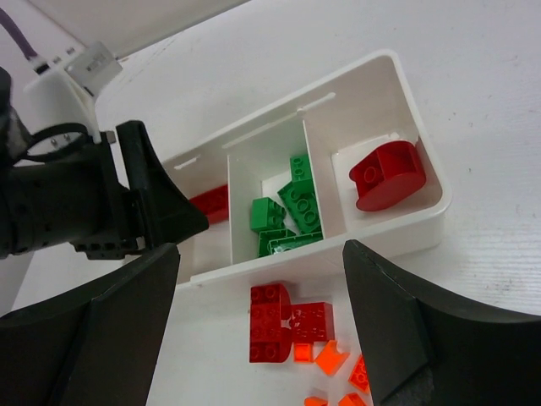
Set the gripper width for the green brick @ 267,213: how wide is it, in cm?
3.5 cm
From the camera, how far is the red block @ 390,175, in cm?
25.4 cm
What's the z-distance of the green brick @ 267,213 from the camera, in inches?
12.6 in
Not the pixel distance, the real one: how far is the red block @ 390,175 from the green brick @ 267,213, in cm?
11.9 cm
